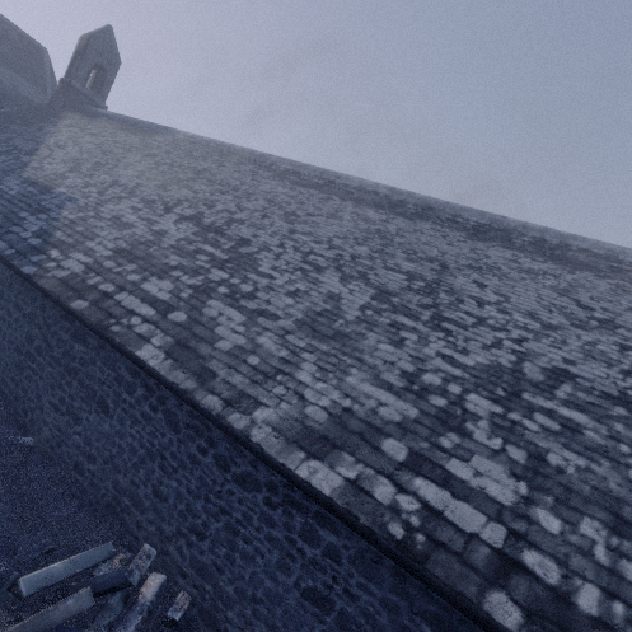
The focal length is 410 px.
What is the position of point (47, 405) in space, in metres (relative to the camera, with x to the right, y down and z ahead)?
(-5.15, 1.72, 7.58)

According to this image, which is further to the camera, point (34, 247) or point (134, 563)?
point (34, 247)

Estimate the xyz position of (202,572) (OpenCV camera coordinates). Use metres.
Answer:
(-1.57, 3.55, 5.31)

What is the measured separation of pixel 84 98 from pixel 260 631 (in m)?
24.6

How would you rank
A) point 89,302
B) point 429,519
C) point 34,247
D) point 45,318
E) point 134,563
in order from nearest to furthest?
point 429,519, point 134,563, point 89,302, point 45,318, point 34,247

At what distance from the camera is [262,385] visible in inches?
236

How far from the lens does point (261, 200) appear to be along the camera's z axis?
1202 cm

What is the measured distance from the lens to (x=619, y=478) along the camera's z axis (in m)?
4.82

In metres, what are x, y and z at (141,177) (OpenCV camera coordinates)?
(-5.51, -4.32, 13.11)

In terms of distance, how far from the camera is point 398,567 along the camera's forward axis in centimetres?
426

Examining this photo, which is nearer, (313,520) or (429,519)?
(429,519)

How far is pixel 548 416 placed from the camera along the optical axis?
18.5 feet

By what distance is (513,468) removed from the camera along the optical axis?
4.91 meters

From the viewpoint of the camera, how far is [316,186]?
1318cm

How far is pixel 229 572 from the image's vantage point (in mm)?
5129

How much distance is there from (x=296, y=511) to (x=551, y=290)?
684cm

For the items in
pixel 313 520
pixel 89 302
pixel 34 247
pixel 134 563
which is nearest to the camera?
pixel 313 520

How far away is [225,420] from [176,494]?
1.52 metres

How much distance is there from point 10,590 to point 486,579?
17.1 feet

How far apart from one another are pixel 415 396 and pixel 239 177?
10276 mm

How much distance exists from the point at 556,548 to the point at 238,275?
6.89 m

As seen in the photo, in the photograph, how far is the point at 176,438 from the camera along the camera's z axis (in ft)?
19.7

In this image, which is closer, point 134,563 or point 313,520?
point 313,520
